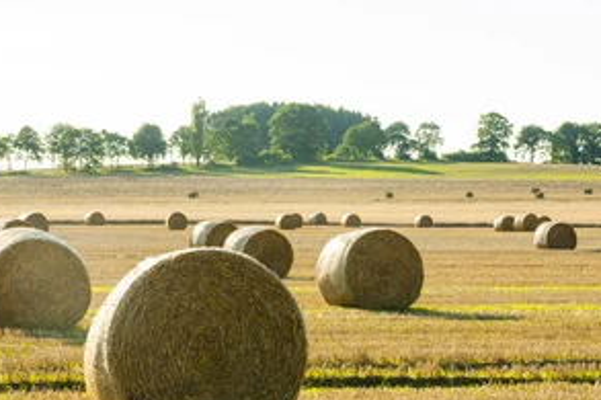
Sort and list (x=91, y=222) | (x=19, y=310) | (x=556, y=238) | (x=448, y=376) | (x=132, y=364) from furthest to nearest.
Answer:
1. (x=91, y=222)
2. (x=556, y=238)
3. (x=19, y=310)
4. (x=448, y=376)
5. (x=132, y=364)

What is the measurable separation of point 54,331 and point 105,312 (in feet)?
23.5

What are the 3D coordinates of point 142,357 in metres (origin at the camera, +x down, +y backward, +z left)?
(1.25, -10.13, 1.25)

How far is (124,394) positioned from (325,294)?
12.1 meters

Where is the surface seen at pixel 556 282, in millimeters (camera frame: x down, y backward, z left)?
(1790, -28076, -5584)

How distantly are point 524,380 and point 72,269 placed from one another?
7.10m

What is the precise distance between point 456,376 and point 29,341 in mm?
5549

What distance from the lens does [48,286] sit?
17.8m

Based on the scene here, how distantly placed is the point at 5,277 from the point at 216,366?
26.6 feet

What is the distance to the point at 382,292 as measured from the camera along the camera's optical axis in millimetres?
21340

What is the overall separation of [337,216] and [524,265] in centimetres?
3696

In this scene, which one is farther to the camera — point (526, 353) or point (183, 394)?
point (526, 353)

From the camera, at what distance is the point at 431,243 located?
44144 mm

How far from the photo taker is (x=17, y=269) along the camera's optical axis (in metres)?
17.7

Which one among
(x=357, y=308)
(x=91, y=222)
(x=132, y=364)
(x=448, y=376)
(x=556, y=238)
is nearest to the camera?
(x=132, y=364)

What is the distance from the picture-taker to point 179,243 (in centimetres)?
4323

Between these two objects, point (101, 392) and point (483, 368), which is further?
point (483, 368)

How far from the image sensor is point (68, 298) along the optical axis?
17.8m

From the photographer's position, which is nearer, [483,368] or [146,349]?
[146,349]

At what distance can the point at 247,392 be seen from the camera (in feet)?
33.8

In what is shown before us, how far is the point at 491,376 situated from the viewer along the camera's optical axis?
1370 cm

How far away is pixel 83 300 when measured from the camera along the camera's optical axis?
1793 cm

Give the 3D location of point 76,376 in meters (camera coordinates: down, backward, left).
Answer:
(1.81, -13.18, 2.30)
